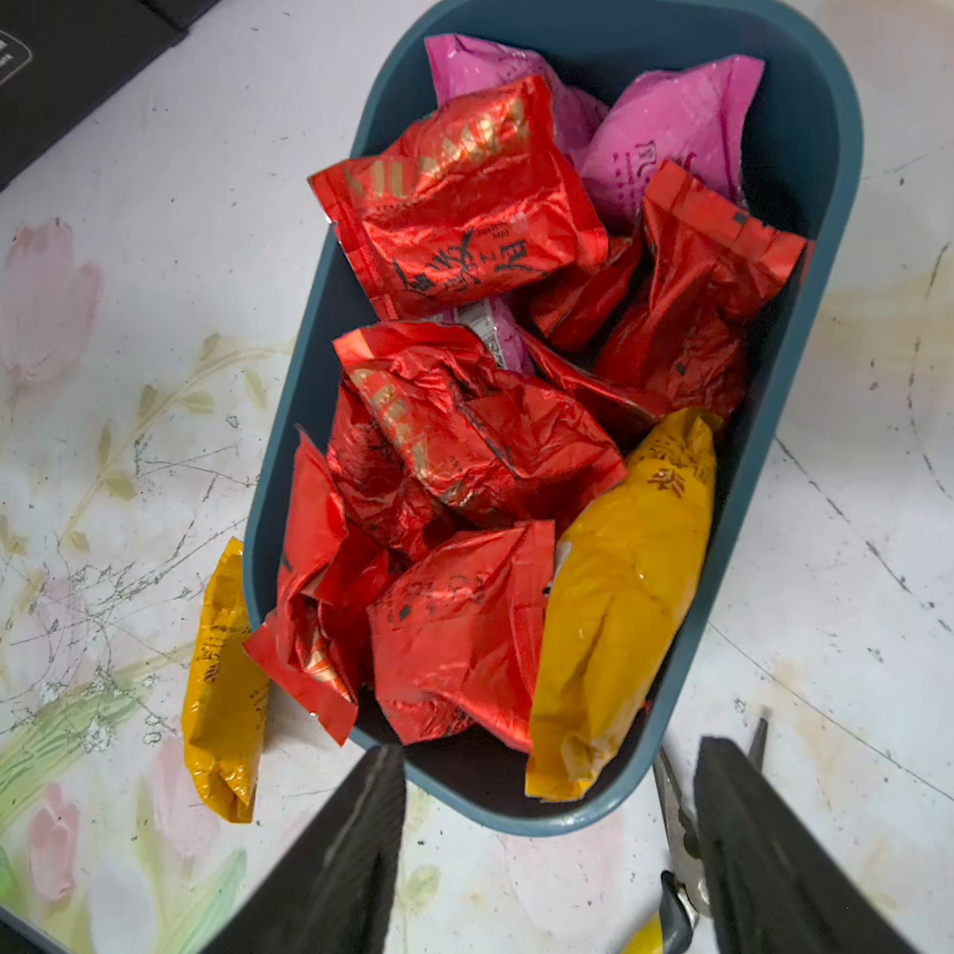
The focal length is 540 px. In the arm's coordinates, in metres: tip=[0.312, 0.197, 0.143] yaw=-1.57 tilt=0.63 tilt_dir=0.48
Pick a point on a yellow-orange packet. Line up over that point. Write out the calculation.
Yellow-orange packet: at (624, 594)
Spot straight below the gripper: (581, 728)
Error right in the image: about 0.008 m
Error up in the image: about 0.026 m
Image right, in the arm's axes = (cos(yaw), sin(yaw)) = (cos(-1.57), sin(-1.57)) = (0.001, -1.000)
Image up, in the arm's axes = (-sin(yaw), cos(yaw)) = (1.000, 0.001)
Move = error right * image right + error up * image up = 0.008 * (0.001, -1.000) + 0.026 * (1.000, 0.001) = (0.026, -0.008) m
Target = tip + move = (0.312, 0.197) + (0.026, -0.008) = (0.338, 0.189) m
Distance to move = sqrt(0.026^2 + (-0.008)^2) = 0.027 m
Lined up already (within 0.02 m)? 0.027 >= 0.02, so no
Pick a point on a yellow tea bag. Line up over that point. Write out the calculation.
Yellow tea bag: at (220, 678)
Spot straight below the gripper: (581, 728)
Error right in the image: about -0.178 m
Error up in the image: about -0.023 m (measured in the arm's xy plane; from this camera angle, the point appears above the landing spot)
Image right, in the arm's axes = (cos(yaw), sin(yaw)) = (cos(-1.57), sin(-1.57)) = (0.001, -1.000)
Image up, in the arm's axes = (-sin(yaw), cos(yaw)) = (1.000, 0.001)
Move = error right * image right + error up * image up = -0.178 * (0.001, -1.000) + (-0.023) * (1.000, 0.001) = (-0.023, 0.178) m
Target = tip + move = (0.312, 0.197) + (-0.023, 0.178) = (0.289, 0.375) m
Distance to move = sqrt((-0.023)^2 + 0.178^2) = 0.179 m
Lined up already (within 0.02 m)? 0.179 >= 0.02, so no
